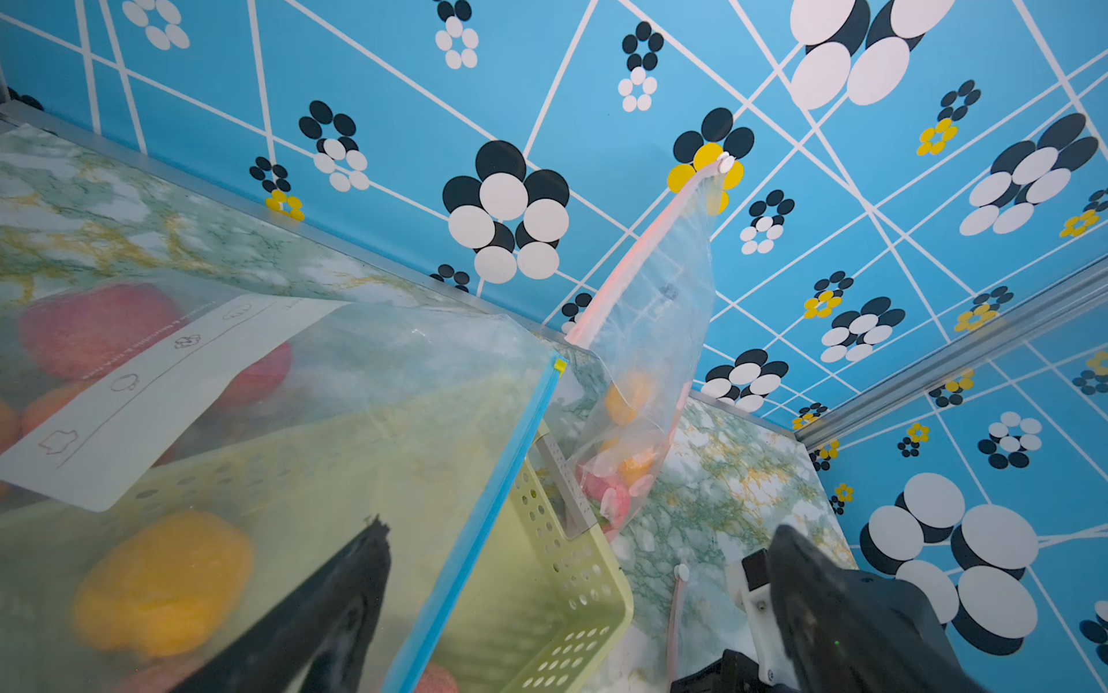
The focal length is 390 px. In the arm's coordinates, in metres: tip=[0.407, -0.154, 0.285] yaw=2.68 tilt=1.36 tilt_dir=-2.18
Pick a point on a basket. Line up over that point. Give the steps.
Basket: pixel (544, 610)
Where the gripper would land: (441, 631)
Gap right in the image ≈ 0.144 m
Gap up in the image ≈ 0.063 m
Image right, in the arm's axes = (cos(yaw), sin(yaw)) = (cos(2.68), sin(2.68)) = (-0.895, 0.445)
Image up, in the arm's axes = (-sin(yaw), cos(yaw)) = (-0.445, -0.895)
Move = gap right · image right + gap up · image up = 0.144 · (-0.895, 0.445) + 0.063 · (-0.445, -0.895) = (-0.157, 0.008) m
New position = tip + move = (0.407, -0.154) + (-0.157, 0.008) = (0.250, -0.146) m
Distance to move = √((-0.157)² + 0.008²) = 0.157 m
Lined up to begin with (within 0.02 m)? 0.157 ≥ 0.02, so no
